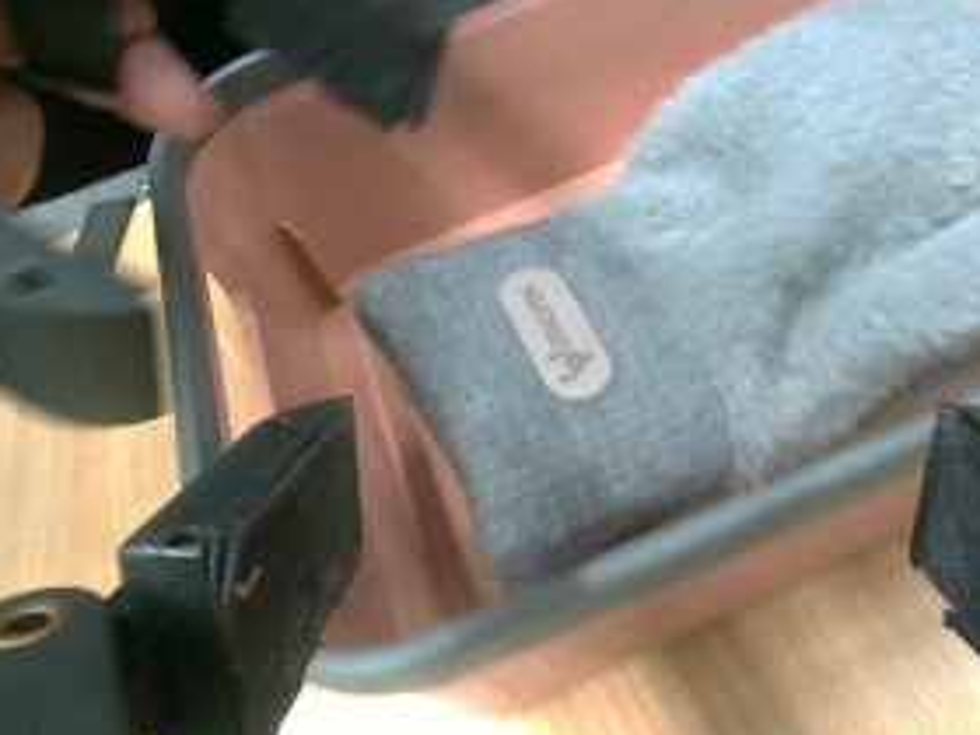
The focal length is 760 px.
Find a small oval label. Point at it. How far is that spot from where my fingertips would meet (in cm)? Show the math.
Where the fingertips would meet: pixel (622, 456), depth ~ 11.2 cm
Small oval label: pixel (554, 330), depth ~ 17.4 cm
Ahead = object depth - fingertip depth = 17.4 - 11.2 = 6.2 cm
Right of the fingertips ~ -1.1 cm
Down from the fingertips ~ -2.5 cm
Distance = sqrt(ahead**2 + right**2 + down**2) = sqrt(6.2**2 + (-1.1)**2 + (-2.5)**2) = 6.8 cm
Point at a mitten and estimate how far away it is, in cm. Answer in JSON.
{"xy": [750, 292], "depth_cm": 18.2}
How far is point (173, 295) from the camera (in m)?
0.174
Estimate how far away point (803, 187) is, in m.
0.191
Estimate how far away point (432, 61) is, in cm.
13.7
